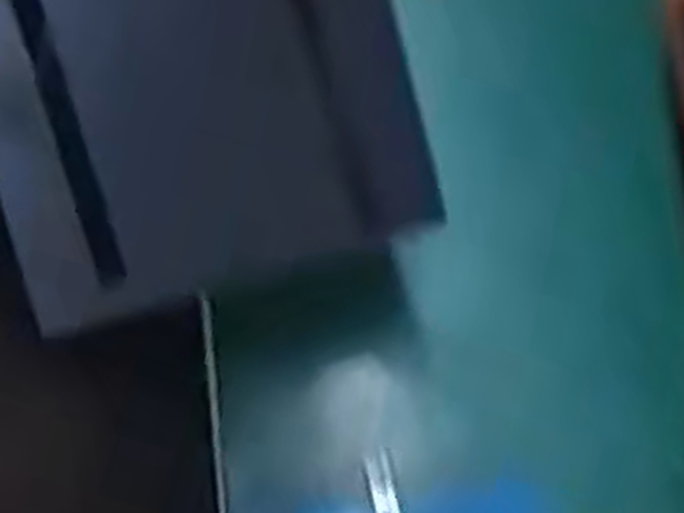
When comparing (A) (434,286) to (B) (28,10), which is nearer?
(B) (28,10)

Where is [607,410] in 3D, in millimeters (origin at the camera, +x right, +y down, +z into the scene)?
(65, 38, 287)

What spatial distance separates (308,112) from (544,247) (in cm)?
9.7

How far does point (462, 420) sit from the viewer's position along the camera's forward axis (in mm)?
291

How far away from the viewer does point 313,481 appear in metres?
0.284

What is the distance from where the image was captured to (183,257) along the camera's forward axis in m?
0.220

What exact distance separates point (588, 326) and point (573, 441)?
0.030 meters

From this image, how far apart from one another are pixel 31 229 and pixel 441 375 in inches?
4.82

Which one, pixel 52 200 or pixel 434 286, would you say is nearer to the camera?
pixel 52 200

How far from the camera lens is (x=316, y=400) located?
295mm

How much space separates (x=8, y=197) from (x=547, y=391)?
5.63 inches

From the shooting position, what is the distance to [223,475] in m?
0.285

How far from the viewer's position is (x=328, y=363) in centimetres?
30.0

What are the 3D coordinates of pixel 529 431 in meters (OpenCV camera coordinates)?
(0.046, 0.043, 0.287)

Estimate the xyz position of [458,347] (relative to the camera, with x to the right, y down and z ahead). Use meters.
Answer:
(0.030, 0.023, 0.300)

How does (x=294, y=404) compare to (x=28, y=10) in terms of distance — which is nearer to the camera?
(x=28, y=10)

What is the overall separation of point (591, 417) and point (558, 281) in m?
0.036

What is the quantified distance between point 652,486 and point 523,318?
0.172 feet

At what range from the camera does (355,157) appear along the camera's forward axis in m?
0.236

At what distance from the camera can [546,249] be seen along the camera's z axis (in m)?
0.306

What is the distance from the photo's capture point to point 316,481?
11.17 inches
